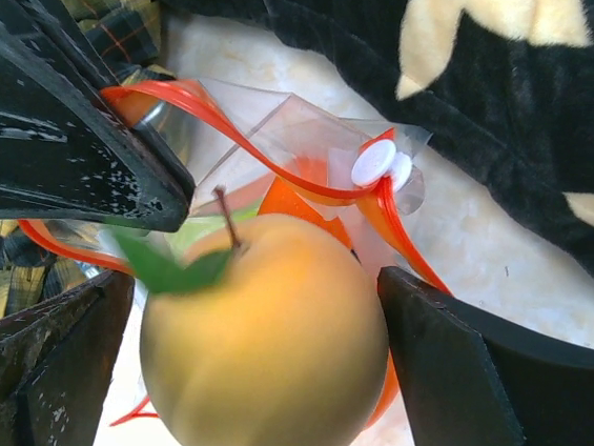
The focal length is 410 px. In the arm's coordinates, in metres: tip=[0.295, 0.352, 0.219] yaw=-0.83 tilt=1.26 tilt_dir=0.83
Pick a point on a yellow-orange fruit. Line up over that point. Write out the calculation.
Yellow-orange fruit: pixel (267, 363)
Going straight down, the gripper lands at: (256, 275)
Gap right in the picture ≈ 0.013 m
Gap up in the picture ≈ -0.032 m
Picture right, in the arm's axes = (cos(yaw), sin(yaw)) = (cos(-0.83), sin(-0.83)) = (0.675, -0.738)
Picture up, in the arm's axes = (-sin(yaw), cos(yaw)) = (0.738, 0.675)
Move = gap right * picture right + gap up * picture up = 0.013 * (0.675, -0.738) + (-0.032) * (0.738, 0.675) = (-0.015, -0.031) m
Goal = tip + move = (0.295, 0.352) + (-0.015, -0.031) = (0.280, 0.321) m
Distance to move = sqrt((-0.015)^2 + (-0.031)^2) = 0.034 m
Already lined up (within 0.02 m)? 0.034 >= 0.02, so no
